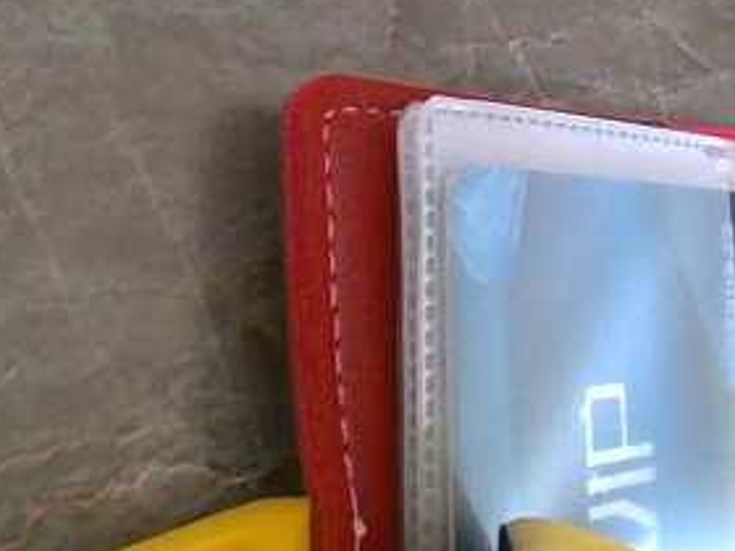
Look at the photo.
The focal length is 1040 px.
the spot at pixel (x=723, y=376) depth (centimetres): 12.0
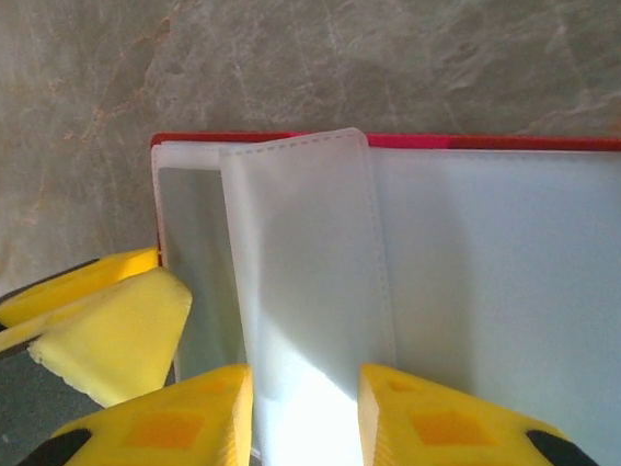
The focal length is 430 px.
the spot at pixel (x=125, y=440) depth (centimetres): 6.4
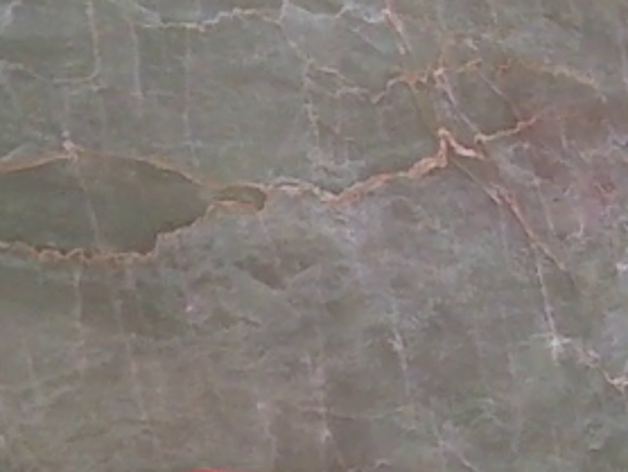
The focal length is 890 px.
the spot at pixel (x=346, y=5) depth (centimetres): 19.2
